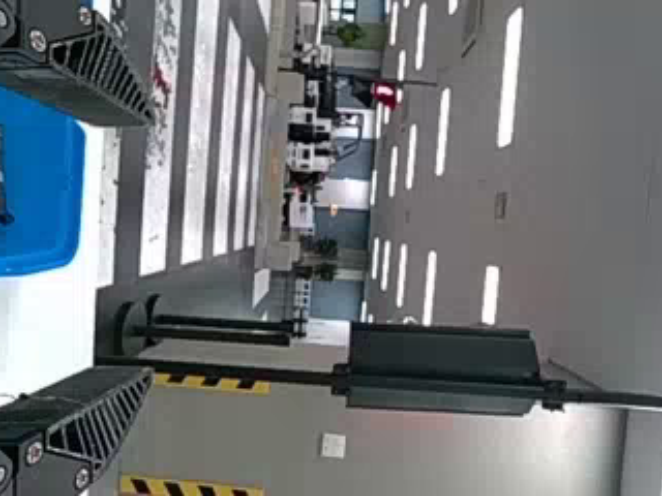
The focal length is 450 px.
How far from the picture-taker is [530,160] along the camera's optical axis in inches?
145.05

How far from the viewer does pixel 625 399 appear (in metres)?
1.621

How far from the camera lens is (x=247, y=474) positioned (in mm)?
2291

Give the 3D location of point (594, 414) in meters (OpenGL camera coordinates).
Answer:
(1.328, -0.841, -2.300)

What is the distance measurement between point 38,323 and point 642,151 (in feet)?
9.295

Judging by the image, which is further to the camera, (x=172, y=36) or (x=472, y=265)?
(x=472, y=265)

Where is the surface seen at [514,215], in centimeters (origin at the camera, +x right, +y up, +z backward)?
(157.7, 27.9, -392.3)

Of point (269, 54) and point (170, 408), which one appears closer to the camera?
point (170, 408)

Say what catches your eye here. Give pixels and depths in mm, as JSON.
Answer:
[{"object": "small wall plate", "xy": [334, 445], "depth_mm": 2293}, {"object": "dark panel", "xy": [443, 346], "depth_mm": 1715}]

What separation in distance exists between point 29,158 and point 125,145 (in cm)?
195.3

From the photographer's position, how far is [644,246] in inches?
92.61

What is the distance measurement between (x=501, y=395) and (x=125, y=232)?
1.819 metres

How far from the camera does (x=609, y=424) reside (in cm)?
230.0

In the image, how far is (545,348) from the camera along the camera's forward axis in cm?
325.6

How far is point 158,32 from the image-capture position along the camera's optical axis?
7.769ft

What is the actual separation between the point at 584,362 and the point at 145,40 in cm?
309.4

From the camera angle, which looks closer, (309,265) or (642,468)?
(642,468)

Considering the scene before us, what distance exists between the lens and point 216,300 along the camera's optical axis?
406.9 centimetres
